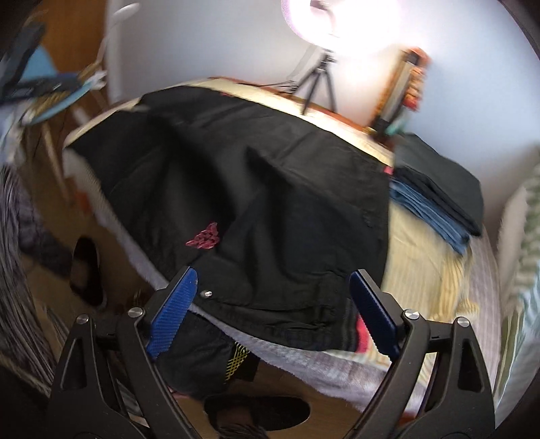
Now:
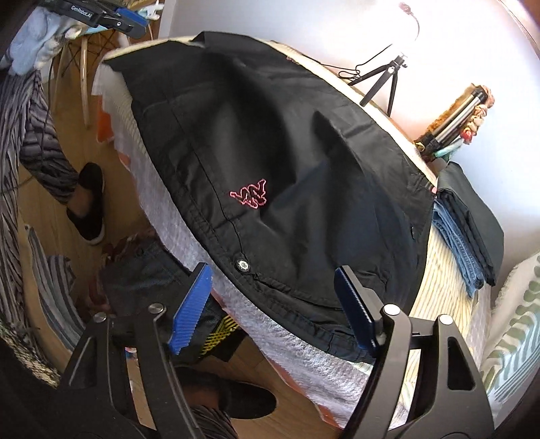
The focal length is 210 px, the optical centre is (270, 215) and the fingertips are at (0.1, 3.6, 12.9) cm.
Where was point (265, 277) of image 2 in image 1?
[226, 299]
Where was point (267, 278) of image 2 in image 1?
[227, 299]
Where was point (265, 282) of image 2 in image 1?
[226, 302]
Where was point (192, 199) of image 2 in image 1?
[160, 256]
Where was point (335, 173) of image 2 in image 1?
[273, 196]
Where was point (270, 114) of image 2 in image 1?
[207, 165]
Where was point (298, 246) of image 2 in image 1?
[251, 267]
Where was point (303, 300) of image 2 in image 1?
[262, 309]
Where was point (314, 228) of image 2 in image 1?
[261, 250]
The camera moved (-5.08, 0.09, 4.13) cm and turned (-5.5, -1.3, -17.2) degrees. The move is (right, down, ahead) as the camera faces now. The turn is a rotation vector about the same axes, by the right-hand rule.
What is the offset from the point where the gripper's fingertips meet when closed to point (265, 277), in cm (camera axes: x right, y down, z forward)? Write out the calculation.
In image 1: (226, 299)
Lens distortion: too large to triangulate
Depth ≈ 13.9 cm
Right of the camera ≈ -0.3 cm
Down from the camera ≈ 4.3 cm
From the fingertips = (right, down, depth) - fingertips = (-0.3, 4.3, 13.9) - (0.1, 3.6, 12.9) = (-0.4, 0.7, 1.0) cm
Between the fingers? maybe
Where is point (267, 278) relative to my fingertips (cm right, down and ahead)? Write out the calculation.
In image 1: (227, 299)
Lens distortion: too large to triangulate
Depth ≈ 13.9 cm
Right of the camera = (x - centre x) × depth / focal length = (267 - 270) × 13.9 / 210 = -0.2 cm
Down from the camera = (y - centre y) × depth / focal length = (278 - 215) × 13.9 / 210 = 4.2 cm
From the fingertips = (right, down, depth) - fingertips = (-0.2, 4.2, 13.9) - (0.1, 3.6, 12.9) = (-0.3, 0.6, 1.0) cm
Between the fingers? maybe
